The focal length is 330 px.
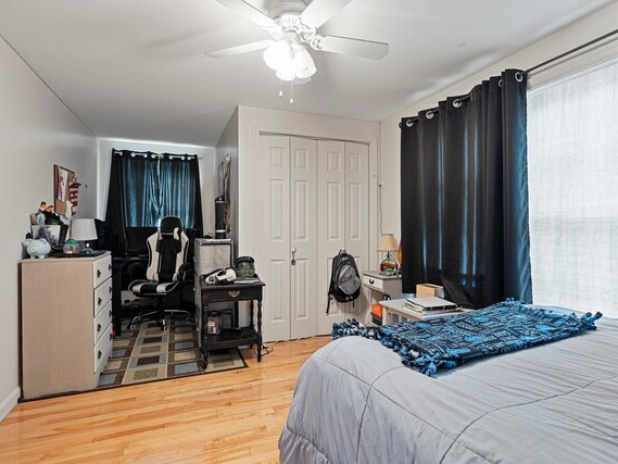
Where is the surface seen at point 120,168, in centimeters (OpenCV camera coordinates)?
(-301, -100, 530)

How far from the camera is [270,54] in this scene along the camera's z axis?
1.86 metres

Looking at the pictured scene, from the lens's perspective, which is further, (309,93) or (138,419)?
(309,93)

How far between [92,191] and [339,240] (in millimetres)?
3703

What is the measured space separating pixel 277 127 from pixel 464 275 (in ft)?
8.03

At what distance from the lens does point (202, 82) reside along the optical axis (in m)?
3.00

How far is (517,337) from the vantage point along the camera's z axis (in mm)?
1279

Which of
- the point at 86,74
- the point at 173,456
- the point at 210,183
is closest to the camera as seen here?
the point at 173,456

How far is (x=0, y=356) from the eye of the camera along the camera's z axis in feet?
7.25

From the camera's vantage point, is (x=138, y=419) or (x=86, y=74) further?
(x=86, y=74)

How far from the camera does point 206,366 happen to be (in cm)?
303

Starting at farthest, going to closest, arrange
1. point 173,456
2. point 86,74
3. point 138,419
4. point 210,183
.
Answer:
1. point 210,183
2. point 86,74
3. point 138,419
4. point 173,456

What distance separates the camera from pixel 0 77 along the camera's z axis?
225 cm

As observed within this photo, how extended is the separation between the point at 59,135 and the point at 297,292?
300cm

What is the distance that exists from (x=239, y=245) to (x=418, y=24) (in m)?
2.53

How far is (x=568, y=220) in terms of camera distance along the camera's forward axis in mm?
2185

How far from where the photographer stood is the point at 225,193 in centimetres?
444

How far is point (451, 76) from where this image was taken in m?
2.89

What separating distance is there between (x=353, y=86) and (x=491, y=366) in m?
2.70

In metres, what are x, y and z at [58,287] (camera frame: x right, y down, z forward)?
(-1.91, 0.42, 2.52)

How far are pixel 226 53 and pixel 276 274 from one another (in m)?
2.35

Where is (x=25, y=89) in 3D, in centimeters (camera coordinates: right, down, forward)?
(-224, -113, 262)
